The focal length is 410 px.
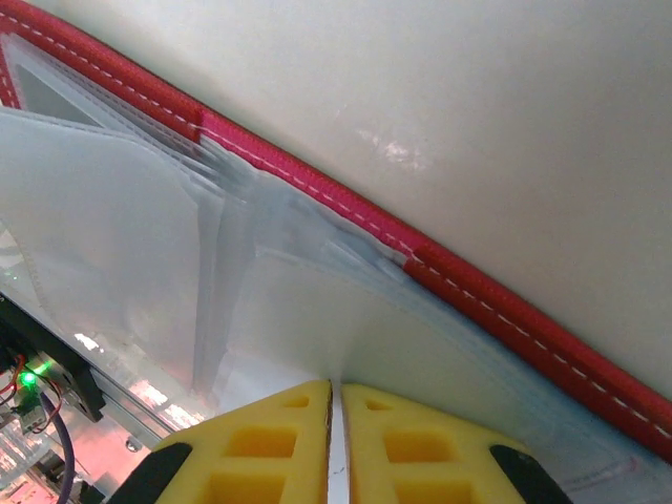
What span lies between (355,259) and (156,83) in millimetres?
48

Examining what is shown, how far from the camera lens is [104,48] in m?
0.077

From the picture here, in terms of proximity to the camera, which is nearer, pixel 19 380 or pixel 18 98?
pixel 18 98

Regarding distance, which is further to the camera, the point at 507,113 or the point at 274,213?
the point at 274,213

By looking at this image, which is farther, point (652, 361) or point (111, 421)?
point (111, 421)

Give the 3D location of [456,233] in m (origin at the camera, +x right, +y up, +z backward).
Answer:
(0.018, 0.003, -0.060)

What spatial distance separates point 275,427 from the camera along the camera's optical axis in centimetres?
7.0

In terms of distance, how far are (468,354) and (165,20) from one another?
75mm

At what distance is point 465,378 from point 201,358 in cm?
8.3

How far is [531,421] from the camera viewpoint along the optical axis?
2.62 inches

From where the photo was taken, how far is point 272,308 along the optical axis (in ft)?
0.293

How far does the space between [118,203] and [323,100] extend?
0.060 metres

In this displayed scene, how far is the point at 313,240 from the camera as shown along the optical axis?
0.237ft

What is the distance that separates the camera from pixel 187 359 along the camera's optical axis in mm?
129

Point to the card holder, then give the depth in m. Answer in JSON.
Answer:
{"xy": [483, 300], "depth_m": 0.062}

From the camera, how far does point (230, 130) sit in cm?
7.0

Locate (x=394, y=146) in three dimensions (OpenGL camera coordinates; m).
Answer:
(0.009, 0.015, -0.059)

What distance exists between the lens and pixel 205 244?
0.088 metres
